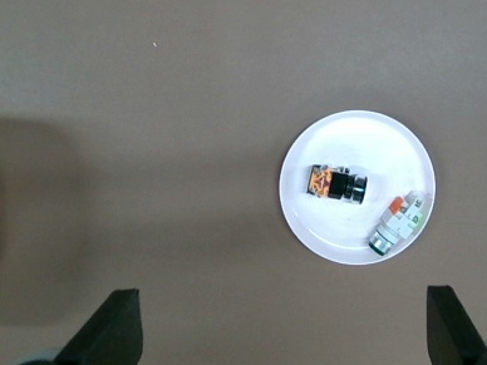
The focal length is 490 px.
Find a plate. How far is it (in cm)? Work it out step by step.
Pixel: (375, 146)
Edge pixels: (279, 187), (434, 187)
Apparent size = 434 − 279 = 155 px
Actual size ≈ 18.5 cm
Distance from the camera = focal length × actual size ÷ apparent size = 490 × 18.5 ÷ 155 = 58.5 cm
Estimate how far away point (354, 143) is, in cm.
58.4
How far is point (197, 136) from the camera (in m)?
0.590
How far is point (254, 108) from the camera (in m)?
0.589
